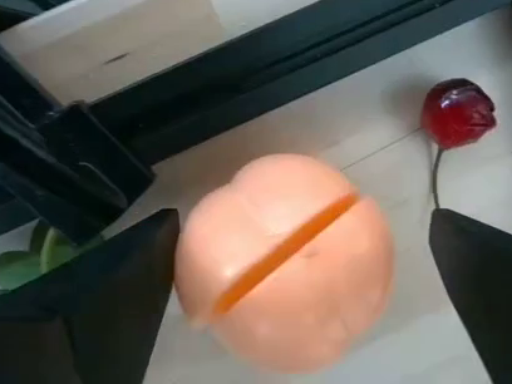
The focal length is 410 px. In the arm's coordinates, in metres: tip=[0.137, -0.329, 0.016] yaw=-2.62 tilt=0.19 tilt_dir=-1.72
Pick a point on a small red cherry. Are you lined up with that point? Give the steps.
Small red cherry: pixel (456, 111)
Going straight down, the gripper lands at: (317, 227)
Error right in the picture: about 0.042 m
Error up in the picture: about 0.029 m
Picture right, in the arm's axes = (cos(yaw), sin(yaw)) = (cos(-2.62), sin(-2.62)) = (-0.867, -0.498)
Picture up, in the arm's axes = (-sin(yaw), cos(yaw)) = (0.498, -0.867)
Move = error right * picture right + error up * picture up = 0.042 * (-0.867, -0.498) + 0.029 * (0.498, -0.867) = (-0.022, -0.046) m
Goal = tip + move = (0.137, -0.329) + (-0.022, -0.046) = (0.115, -0.375) m
Length of the move = sqrt((-0.022)^2 + (-0.046)^2) = 0.051 m
Lined up (within 0.02 m)? 0.051 >= 0.02, so no
